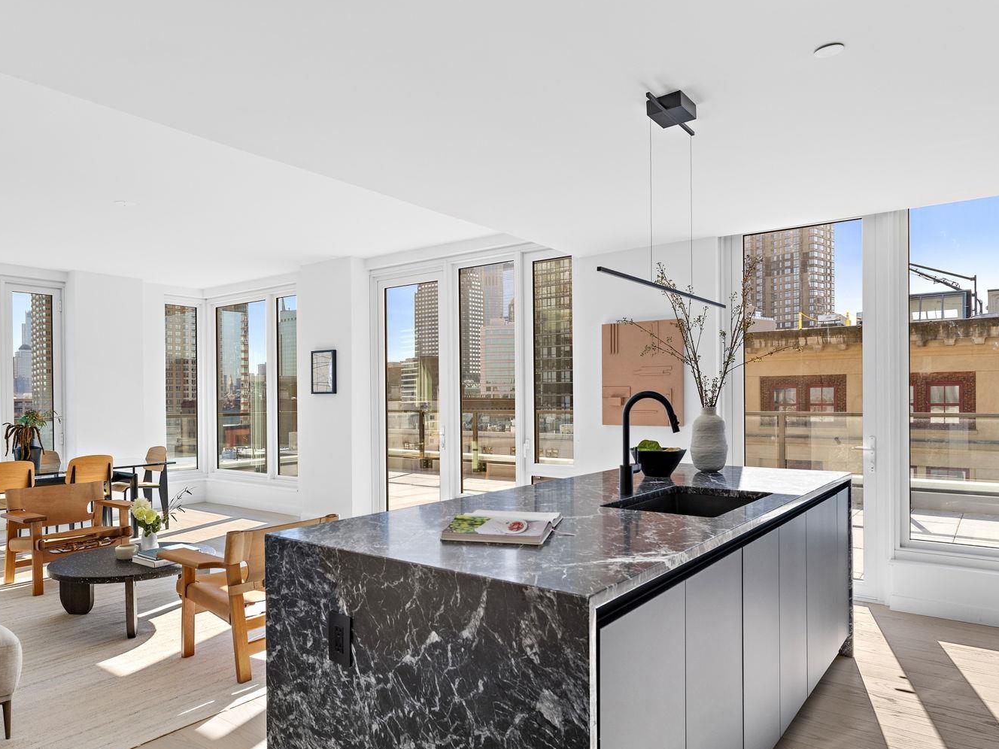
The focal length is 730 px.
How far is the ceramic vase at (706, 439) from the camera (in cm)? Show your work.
Opposite edges: (708, 406), (708, 473)
Actual size ≈ 31.6 cm
Size in pixels = 473 − 406 = 67 px
Depth = focal length × actual size ÷ size in pixels = 730 × 31.6 ÷ 67 = 344.3 cm
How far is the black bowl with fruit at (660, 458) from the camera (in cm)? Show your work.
Opposite edges: (634, 452), (685, 452)
Actual size ≈ 23.1 cm
Size in pixels = 685 − 634 = 51 px
Depth = focal length × actual size ÷ size in pixels = 730 × 23.1 ÷ 51 = 330.6 cm
